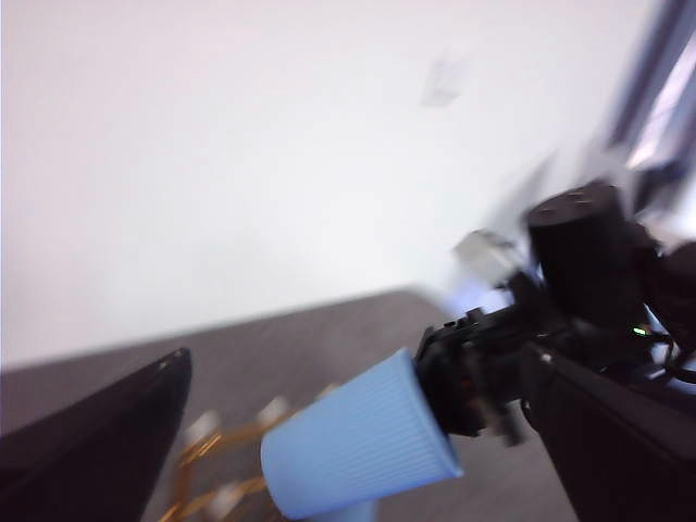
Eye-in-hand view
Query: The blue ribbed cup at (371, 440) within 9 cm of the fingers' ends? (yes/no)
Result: No.
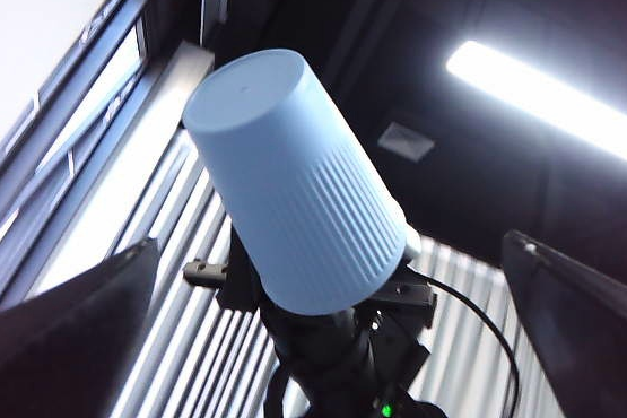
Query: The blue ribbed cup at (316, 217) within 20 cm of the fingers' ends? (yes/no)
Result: Yes.
